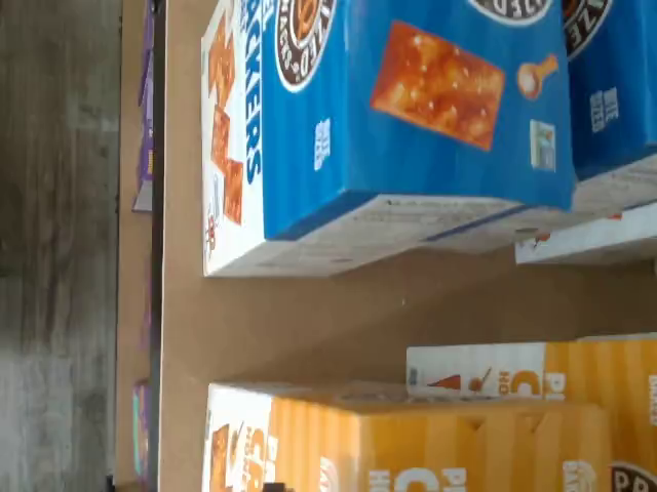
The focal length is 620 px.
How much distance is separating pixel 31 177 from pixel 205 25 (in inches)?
29.04

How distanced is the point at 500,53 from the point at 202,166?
0.22 meters

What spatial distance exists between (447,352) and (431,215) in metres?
0.17

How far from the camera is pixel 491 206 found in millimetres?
177

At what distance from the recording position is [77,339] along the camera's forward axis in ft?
3.19

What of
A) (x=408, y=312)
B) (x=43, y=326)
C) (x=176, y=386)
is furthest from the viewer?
(x=43, y=326)

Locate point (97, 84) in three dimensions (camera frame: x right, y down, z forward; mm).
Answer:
(-402, -289, 1044)

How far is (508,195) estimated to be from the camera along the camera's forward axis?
164mm

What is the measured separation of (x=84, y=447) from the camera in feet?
3.12

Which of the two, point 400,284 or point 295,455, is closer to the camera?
point 295,455

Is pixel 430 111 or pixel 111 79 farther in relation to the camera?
pixel 111 79

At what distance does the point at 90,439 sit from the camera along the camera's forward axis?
0.96 m

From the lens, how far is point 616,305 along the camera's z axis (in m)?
0.45

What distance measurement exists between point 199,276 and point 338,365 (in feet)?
0.32

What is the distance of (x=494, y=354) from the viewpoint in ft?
0.97

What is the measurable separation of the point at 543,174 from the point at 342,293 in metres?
0.22

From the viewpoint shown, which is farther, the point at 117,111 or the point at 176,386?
the point at 117,111

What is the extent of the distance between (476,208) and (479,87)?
0.04 m

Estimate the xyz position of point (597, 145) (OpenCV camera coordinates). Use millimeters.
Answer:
(88, -38, 211)

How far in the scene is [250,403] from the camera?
0.24m

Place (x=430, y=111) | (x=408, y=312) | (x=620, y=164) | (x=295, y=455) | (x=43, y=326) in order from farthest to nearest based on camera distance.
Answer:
1. (x=43, y=326)
2. (x=408, y=312)
3. (x=620, y=164)
4. (x=295, y=455)
5. (x=430, y=111)

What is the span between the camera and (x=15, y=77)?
1.00 m

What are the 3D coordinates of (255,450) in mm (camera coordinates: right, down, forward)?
(-30, 70, 226)
